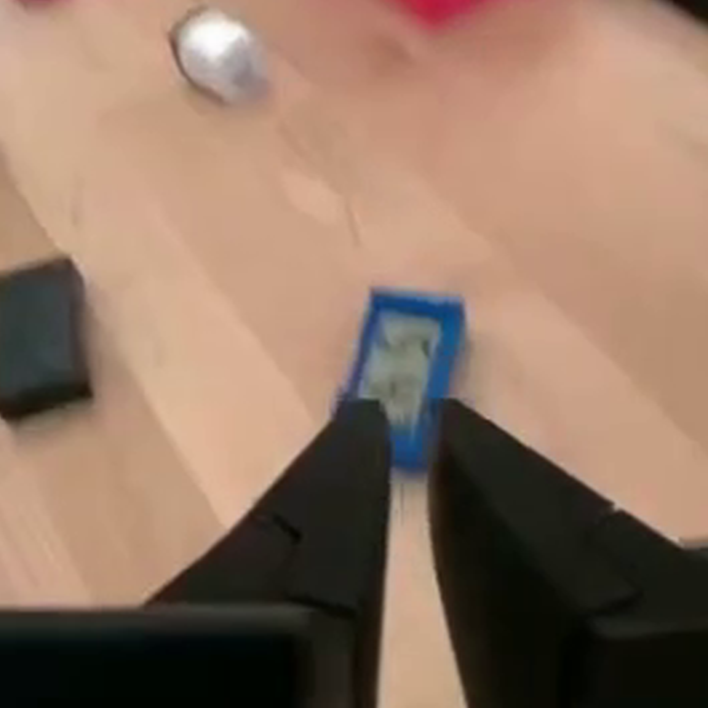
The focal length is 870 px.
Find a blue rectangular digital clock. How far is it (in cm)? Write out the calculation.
Location: (412, 324)
Opposite edges: (355, 361), (447, 388)
Size in pixels = sqrt((447 - 355)^2 + (388 - 361)^2) = 96 px
Physical size: about 3.3 cm
Depth = focal length * physical size / size in pixels = 870 * 3.3 / 96 = 29.9 cm
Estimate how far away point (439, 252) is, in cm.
33.9
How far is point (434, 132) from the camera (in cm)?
38.0
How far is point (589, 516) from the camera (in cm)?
7.1
